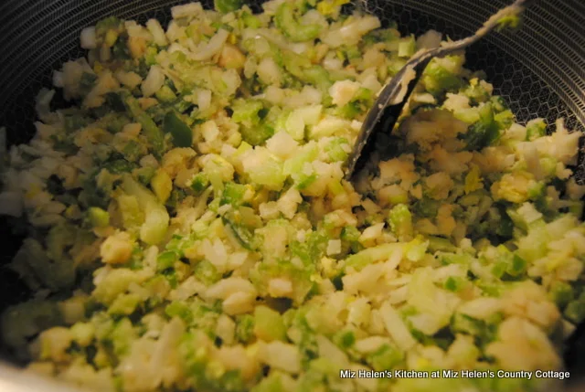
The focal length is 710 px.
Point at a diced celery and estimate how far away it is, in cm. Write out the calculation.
Location: (149, 210)
Endpoints: (128, 174), (161, 240)
Apparent span = √((161 - 128)² + (240 - 174)²) = 74 px
Real span ≈ 2.5 cm
Distance from the camera = focal length · real span / apparent span = 710 · 2.5 / 74 = 24.0 cm
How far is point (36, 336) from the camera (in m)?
0.21
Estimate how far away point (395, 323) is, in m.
0.22
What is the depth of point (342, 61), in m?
0.29
